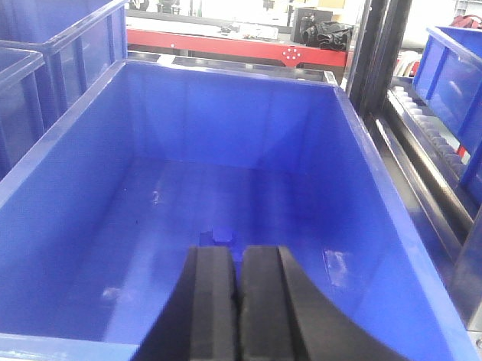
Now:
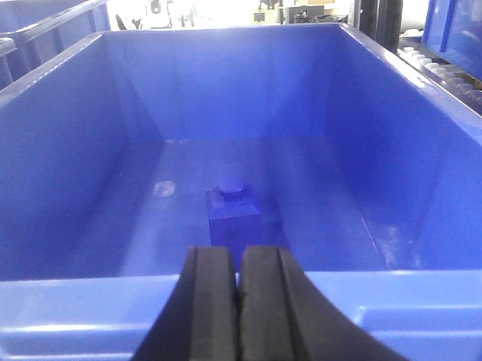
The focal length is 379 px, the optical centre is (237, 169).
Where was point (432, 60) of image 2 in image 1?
[417, 106]
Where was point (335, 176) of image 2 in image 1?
[310, 218]
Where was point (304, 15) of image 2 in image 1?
[312, 19]
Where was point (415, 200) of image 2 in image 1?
[362, 270]
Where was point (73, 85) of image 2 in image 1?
[97, 119]
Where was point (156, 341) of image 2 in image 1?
on the gripper
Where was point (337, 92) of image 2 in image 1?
[322, 145]
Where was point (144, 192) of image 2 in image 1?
[145, 211]
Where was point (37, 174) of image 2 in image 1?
[64, 204]
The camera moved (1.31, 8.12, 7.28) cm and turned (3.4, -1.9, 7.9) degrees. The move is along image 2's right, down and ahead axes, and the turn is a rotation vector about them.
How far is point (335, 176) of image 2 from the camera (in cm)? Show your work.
Match in image 1: (310, 218)
Lens distortion: small
Corrected for the turn = (310, 218) rotated by (-3.4, 1.9, -7.9) degrees = (332, 230)
Shift in y = 230 - 176 = 54 px
Pixels from centre = 230 - 169 = 61 px
Depth = (focal length * move down - pixels from centre * move ahead) / shift = (379 * 8.12 - 61 * 7.28) / 54 = (3077.48 - 444.08) / 54 = 2633.4 / 54 = 48.8 cm
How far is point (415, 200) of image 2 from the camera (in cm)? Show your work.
Match in image 1: (362, 270)
Lens distortion: small
Corrected for the turn = (362, 270) rotated by (-3.4, 1.9, -7.9) degrees = (393, 276)
Shift in y = 276 - 200 = 76 px
Pixels from centre = 276 - 169 = 107 px
Depth = (focal length * move down - pixels from centre * move ahead) / shift = (379 * 8.12 - 107 * 7.28) / 76 = (3077.48 - 778.96) / 76 = 2298.52 / 76 = 30.2 cm
